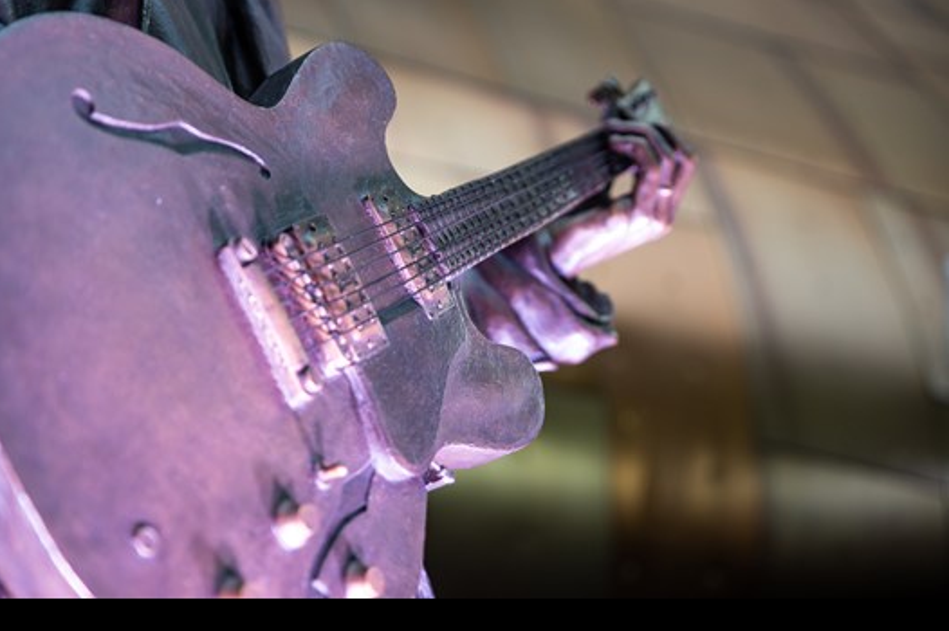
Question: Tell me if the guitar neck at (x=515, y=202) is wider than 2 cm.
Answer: yes

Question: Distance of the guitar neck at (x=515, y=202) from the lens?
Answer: The estimated depth of the guitar neck at (x=515, y=202) from the camera is 172.9 cm.

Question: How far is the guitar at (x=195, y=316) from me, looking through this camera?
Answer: In camera coordinates, the guitar at (x=195, y=316) has a depth of 133.1 cm.

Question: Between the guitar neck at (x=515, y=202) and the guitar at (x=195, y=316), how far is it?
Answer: The real-world distance between the guitar at (x=195, y=316) and the guitar neck at (x=515, y=202) is approximately 46.0 cm.

